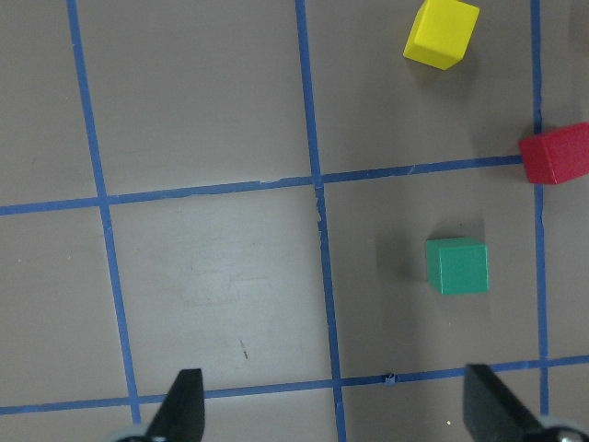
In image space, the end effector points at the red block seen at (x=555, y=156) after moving up.
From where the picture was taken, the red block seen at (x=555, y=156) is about 41.4 cm away.
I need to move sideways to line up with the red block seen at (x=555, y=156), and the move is 23.7 cm right.
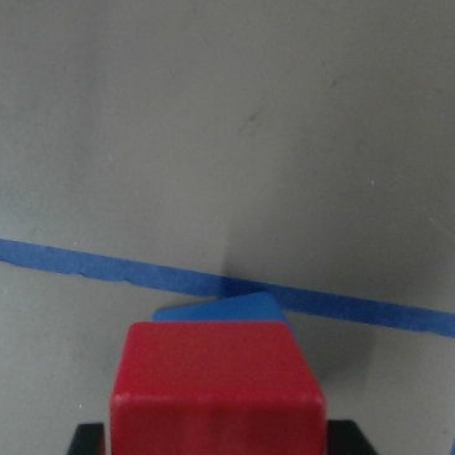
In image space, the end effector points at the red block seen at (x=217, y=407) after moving up.
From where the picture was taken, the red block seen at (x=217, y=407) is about 13.5 cm away.
